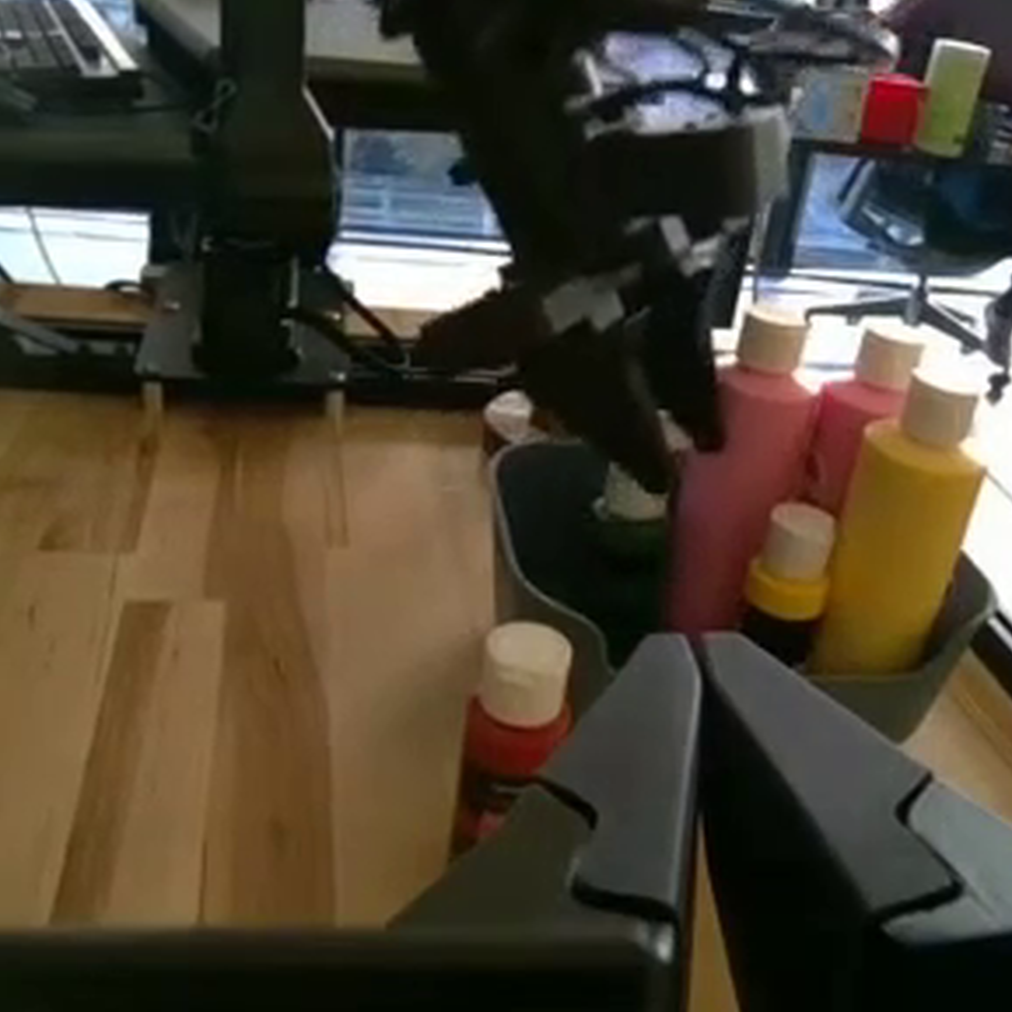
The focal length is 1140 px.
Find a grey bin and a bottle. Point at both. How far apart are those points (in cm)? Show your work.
Grey bin: pixel (548, 474), depth ≈ 52.9 cm
Bottle: pixel (919, 477), depth ≈ 43.2 cm
Difference across the image ≈ 14.6 cm
Depth difference = 52.9 - 43.2 = 9.7 cm
Straight-line distance = sqrt(difference across the image^2 + depth difference^2) = sqrt(14.6^2 + 9.7^2) = 17.5 cm
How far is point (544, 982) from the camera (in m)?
0.034
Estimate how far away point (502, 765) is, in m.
0.358
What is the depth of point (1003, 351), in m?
3.454
